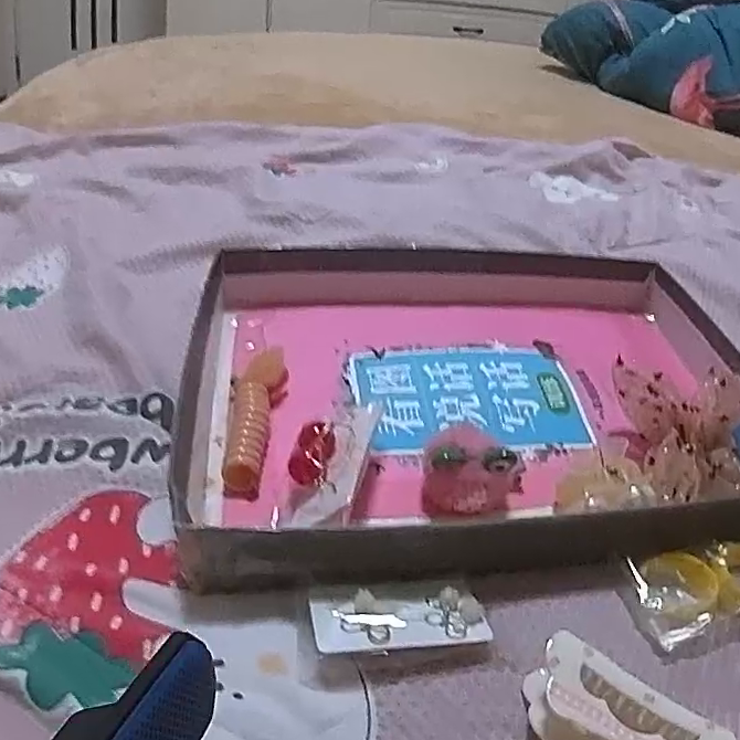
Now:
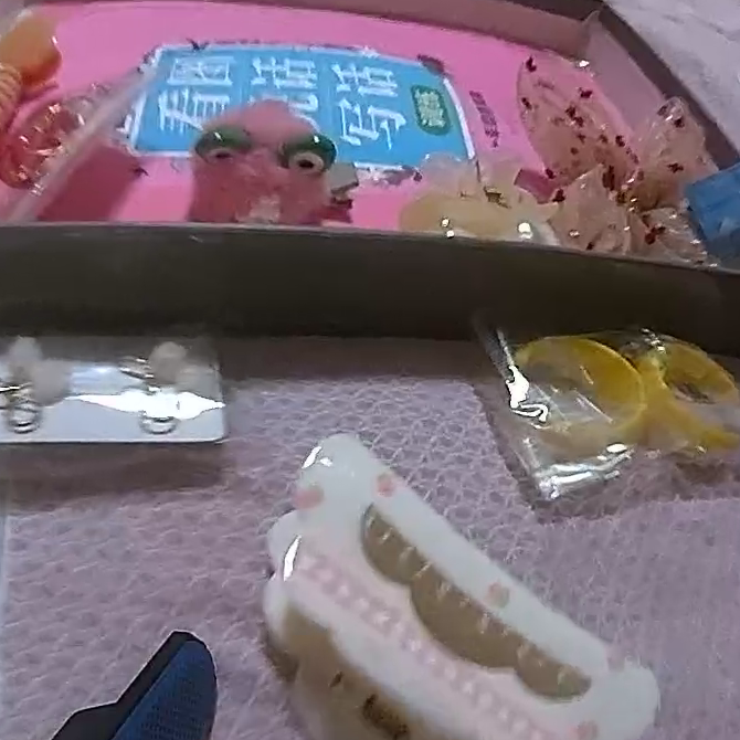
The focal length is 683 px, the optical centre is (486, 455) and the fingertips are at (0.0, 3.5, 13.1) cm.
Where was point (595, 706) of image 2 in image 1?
out of view
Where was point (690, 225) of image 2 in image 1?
[738, 459]
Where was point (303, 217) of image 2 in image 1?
[499, 498]
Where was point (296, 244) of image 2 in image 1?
[512, 527]
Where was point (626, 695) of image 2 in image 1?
out of view
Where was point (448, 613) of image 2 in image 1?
[625, 711]
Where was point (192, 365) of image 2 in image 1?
[463, 598]
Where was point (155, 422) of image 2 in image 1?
[454, 632]
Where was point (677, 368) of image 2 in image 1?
[738, 560]
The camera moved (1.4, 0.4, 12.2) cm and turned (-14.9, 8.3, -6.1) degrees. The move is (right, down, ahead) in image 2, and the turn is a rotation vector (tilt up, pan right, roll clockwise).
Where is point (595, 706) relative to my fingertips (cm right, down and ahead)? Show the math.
Match in image 1: out of view, so can't triangulate
Depth ≈ 11.1 cm
Right of the camera ≈ 1.9 cm
Down from the camera ≈ 4.3 cm
Offset = (right, down, depth) - fingertips = (1.9, 4.3, 11.1) - (0.0, 3.5, 13.1) = (1.9, 0.8, -2.0) cm
Between the fingers? yes
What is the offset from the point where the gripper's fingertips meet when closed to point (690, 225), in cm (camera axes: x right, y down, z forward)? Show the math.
Match in image 1: (738, 459)
Lens distortion: too large to triangulate
Depth ≈ 21.6 cm
Right of the camera ≈ 7.0 cm
Down from the camera ≈ -7.8 cm
Offset = (right, down, depth) - fingertips = (7.0, -7.8, 21.6) - (0.0, 3.5, 13.1) = (7.0, -11.3, 8.5) cm
Between the fingers? no
